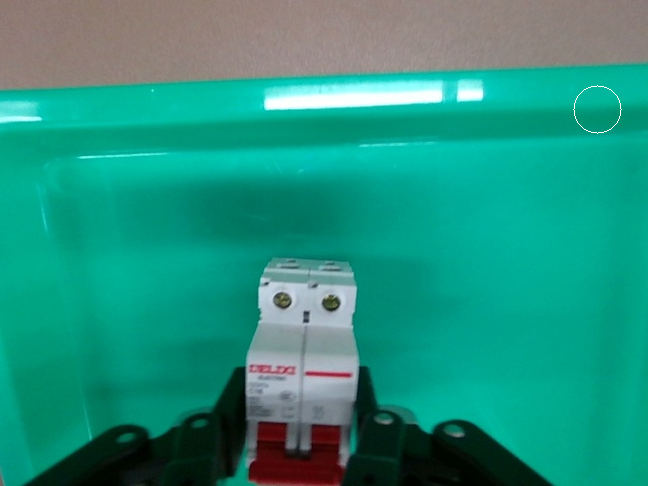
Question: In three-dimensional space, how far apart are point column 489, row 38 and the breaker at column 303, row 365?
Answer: Approx. 14.7 cm.

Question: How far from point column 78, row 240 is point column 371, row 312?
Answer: Approx. 13.8 cm.

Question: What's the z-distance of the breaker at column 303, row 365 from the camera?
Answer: Approx. 12.8 cm.

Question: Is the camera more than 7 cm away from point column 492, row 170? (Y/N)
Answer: Y.

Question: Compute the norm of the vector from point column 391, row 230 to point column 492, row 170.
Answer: Approx. 5.1 cm.

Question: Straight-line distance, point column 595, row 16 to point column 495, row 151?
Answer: Approx. 6.4 cm.

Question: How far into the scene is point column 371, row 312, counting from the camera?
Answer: Approx. 18.5 cm.

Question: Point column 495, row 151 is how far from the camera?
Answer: Approx. 16.8 cm.

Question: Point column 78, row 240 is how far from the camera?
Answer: Approx. 17.6 cm.

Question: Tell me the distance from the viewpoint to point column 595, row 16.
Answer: Approx. 15.7 cm.

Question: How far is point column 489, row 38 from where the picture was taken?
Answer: Approx. 15.9 cm.

